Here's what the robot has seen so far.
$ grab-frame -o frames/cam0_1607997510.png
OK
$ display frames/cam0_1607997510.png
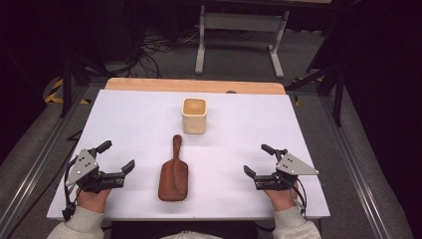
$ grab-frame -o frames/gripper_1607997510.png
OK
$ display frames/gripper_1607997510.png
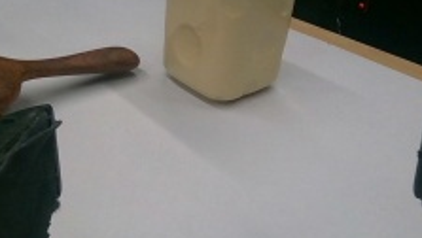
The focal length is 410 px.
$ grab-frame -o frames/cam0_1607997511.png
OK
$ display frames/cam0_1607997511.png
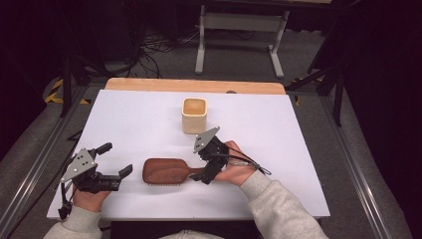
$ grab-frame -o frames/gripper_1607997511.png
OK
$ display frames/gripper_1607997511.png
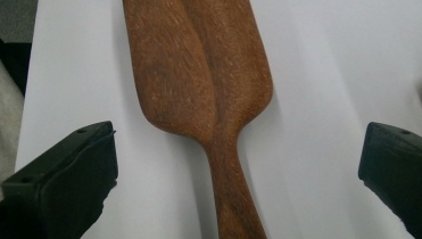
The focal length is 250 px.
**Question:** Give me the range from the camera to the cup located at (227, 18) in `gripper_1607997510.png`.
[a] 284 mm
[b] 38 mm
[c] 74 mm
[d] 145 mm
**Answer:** [a] 284 mm

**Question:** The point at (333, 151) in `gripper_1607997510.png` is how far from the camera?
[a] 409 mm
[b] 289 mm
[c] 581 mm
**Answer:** [b] 289 mm

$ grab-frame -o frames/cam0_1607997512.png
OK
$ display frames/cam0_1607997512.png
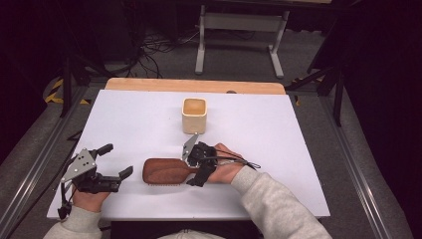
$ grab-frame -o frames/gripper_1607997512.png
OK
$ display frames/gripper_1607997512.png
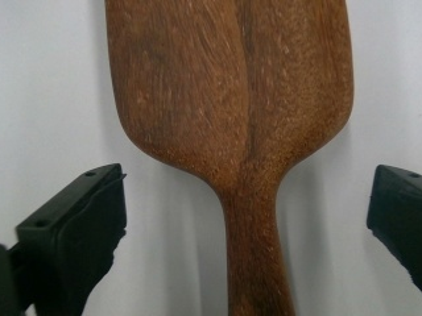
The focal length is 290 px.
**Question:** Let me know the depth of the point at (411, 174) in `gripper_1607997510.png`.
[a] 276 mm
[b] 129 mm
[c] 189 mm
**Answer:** [a] 276 mm

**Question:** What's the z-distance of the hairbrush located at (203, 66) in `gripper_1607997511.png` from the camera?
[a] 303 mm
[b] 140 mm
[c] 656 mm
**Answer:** [b] 140 mm

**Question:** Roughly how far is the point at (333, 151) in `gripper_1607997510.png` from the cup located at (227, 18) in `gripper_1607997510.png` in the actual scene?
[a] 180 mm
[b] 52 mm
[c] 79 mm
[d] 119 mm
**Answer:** [d] 119 mm

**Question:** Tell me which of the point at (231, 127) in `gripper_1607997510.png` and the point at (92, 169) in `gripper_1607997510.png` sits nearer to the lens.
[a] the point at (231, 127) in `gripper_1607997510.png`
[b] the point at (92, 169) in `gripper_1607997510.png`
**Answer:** [b] the point at (92, 169) in `gripper_1607997510.png`

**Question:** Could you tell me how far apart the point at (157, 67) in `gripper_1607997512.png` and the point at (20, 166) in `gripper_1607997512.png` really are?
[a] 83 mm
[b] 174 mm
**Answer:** [a] 83 mm

